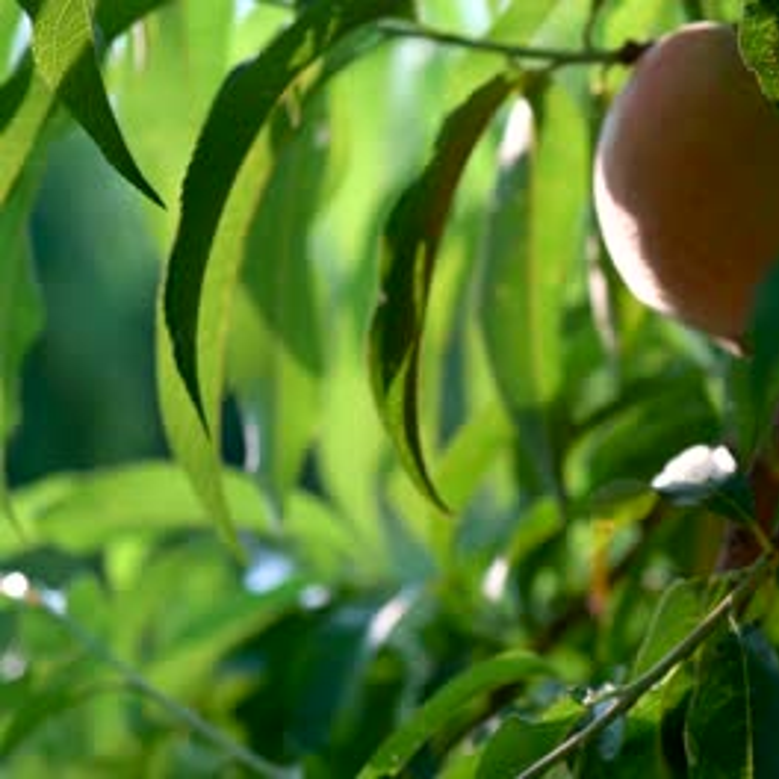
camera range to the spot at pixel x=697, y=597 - 83.5 centimeters.
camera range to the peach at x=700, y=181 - 82.8 centimeters.
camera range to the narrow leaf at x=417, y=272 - 90.2 centimeters.
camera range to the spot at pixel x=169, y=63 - 100.9 centimeters.
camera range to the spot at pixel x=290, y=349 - 106.4 centimeters.
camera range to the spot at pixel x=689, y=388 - 109.6 centimeters.
